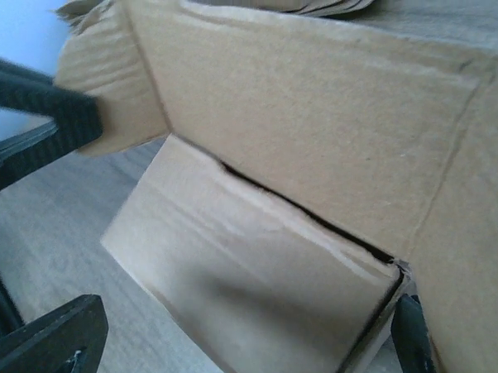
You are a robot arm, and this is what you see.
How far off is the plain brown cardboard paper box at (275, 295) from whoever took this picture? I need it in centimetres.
10
